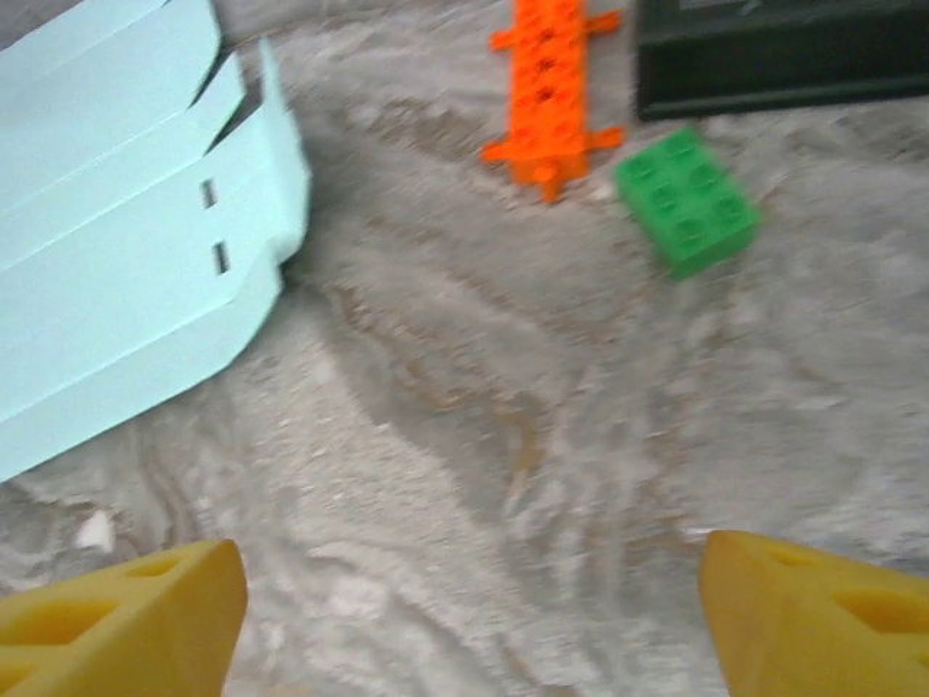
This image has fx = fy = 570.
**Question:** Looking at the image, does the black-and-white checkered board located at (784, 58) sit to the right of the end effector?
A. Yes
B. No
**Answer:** A.

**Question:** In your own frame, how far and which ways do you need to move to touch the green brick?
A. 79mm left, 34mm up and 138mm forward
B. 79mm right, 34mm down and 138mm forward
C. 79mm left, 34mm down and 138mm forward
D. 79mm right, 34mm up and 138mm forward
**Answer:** D.

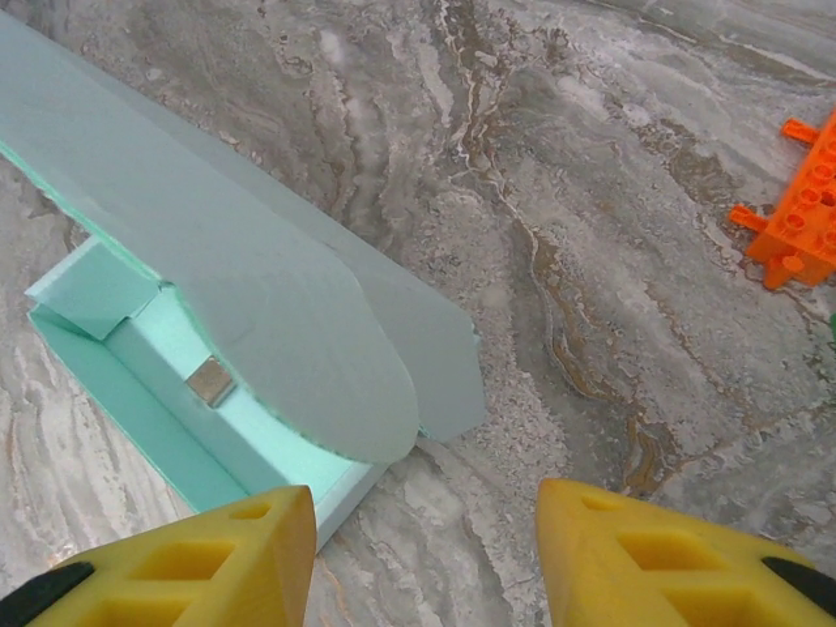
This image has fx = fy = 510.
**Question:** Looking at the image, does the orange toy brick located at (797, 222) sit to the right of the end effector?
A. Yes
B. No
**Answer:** A.

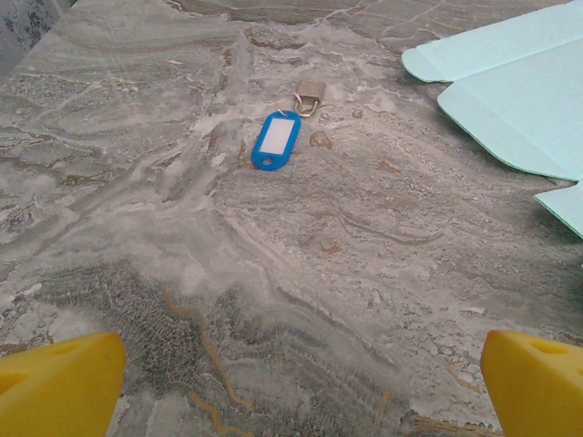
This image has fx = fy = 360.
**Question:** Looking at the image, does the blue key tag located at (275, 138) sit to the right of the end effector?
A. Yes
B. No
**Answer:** B.

